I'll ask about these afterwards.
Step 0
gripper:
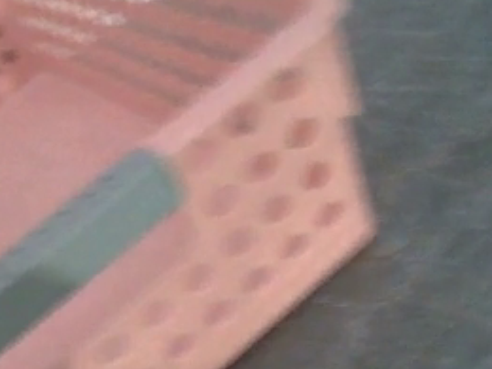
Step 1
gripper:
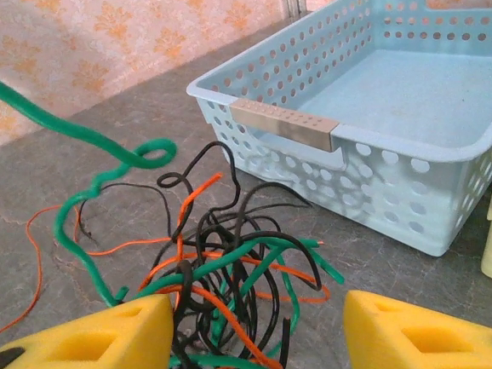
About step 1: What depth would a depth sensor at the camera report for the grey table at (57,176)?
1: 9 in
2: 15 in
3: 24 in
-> 2: 15 in
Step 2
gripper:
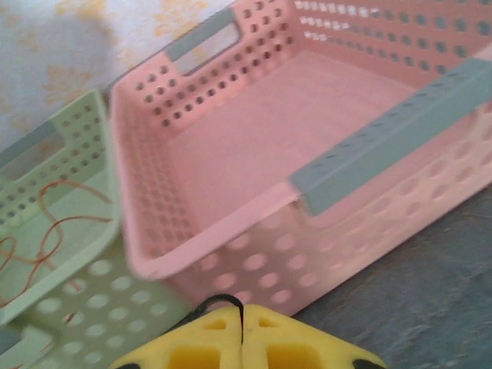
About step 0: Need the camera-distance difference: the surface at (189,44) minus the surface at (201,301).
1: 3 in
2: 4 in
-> 1: 3 in
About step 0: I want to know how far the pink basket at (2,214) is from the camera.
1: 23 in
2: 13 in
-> 2: 13 in
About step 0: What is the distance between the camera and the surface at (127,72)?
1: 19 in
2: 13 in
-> 2: 13 in
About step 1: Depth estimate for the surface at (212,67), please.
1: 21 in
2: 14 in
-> 1: 21 in
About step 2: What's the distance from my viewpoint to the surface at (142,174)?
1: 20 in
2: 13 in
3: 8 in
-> 3: 8 in
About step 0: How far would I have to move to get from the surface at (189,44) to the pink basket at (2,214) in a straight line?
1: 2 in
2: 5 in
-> 2: 5 in
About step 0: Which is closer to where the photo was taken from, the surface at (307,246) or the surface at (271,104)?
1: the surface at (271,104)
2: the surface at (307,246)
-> 1: the surface at (271,104)
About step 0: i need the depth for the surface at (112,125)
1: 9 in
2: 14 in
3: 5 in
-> 2: 14 in
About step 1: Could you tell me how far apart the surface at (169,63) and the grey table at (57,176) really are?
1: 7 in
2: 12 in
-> 2: 12 in
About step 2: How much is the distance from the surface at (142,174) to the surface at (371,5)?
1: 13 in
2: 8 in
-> 2: 8 in
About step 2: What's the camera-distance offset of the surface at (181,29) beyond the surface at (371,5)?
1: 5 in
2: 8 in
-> 1: 5 in
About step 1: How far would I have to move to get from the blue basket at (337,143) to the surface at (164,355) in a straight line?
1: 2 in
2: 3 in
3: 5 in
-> 3: 5 in
